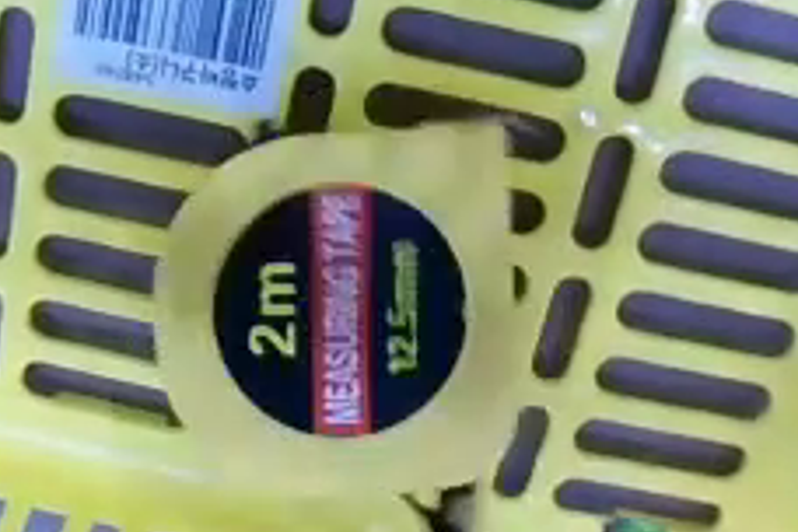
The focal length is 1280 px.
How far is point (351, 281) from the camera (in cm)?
20.3
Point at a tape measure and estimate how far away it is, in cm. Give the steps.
Location: (341, 306)
Edge pixels: (160, 329), (509, 302)
Apparent size = √((509 − 160)² + (329 − 302)²) = 350 px
Real size ≈ 5.8 cm
Depth = focal length × real size ÷ apparent size = 1280 × 5.8 ÷ 350 = 21.2 cm
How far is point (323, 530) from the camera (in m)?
0.246
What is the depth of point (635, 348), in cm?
22.7
